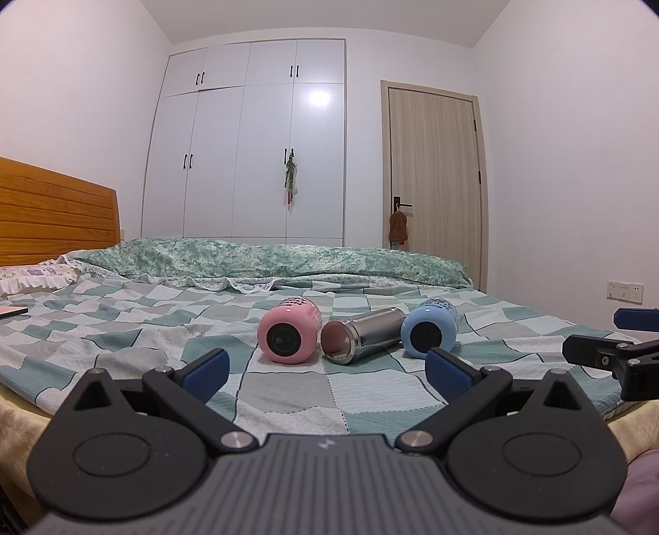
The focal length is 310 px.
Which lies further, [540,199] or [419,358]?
[540,199]

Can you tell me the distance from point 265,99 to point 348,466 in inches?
107.94

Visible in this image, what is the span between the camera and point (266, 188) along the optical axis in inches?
91.28

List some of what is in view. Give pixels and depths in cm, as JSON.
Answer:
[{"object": "pink smooth cup", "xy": [290, 336], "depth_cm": 39.4}, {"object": "checked cotton bedsheet", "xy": [288, 390], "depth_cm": 30.6}, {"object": "brushed steel flask", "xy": [363, 334], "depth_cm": 40.5}, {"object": "white wardrobe doors", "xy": [263, 161], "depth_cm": 230.3}]

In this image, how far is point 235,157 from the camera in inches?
90.33

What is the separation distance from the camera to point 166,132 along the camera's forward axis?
2.26 m

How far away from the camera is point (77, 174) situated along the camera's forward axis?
55.54 inches

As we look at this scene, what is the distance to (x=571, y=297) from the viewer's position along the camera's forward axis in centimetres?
142.5

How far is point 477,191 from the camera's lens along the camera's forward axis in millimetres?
2366

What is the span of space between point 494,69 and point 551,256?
173.8 cm

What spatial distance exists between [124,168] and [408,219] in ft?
7.66

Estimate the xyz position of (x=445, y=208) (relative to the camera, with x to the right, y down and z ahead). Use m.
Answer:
(0.949, -0.544, 2.370)

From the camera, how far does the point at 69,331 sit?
1.316 ft

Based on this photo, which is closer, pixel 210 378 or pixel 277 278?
pixel 210 378

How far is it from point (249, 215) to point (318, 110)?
104.9cm

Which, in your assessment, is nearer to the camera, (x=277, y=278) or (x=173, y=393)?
(x=173, y=393)

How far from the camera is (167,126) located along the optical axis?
7.406ft

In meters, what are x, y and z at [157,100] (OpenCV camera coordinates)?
(-1.628, -1.649, 2.229)
